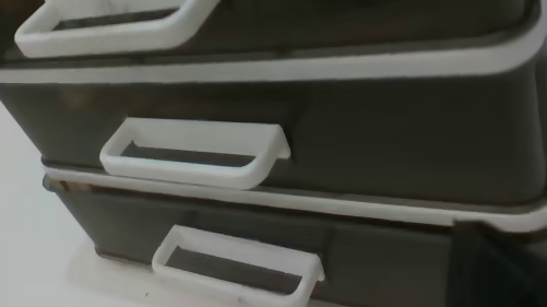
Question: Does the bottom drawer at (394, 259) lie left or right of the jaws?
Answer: right

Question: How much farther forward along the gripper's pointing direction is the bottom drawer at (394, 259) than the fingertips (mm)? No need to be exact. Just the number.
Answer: 179

